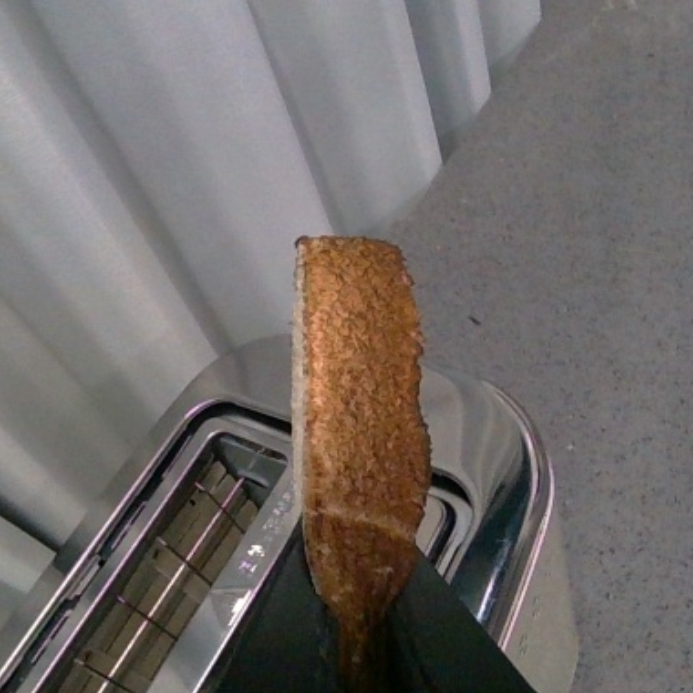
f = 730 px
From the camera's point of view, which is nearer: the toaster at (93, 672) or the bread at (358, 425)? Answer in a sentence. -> Between the toaster at (93, 672) and the bread at (358, 425), the lens is nearest to the bread.
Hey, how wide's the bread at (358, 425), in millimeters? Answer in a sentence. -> From the image, the width of the bread at (358, 425) is estimated at 16 millimeters.
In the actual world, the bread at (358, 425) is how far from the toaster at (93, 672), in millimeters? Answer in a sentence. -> The actual distance between the bread at (358, 425) and the toaster at (93, 672) is close to 202 millimeters.
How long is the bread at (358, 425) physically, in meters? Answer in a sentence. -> A ruler laid along the bread at (358, 425) would read about 0.049 meters.
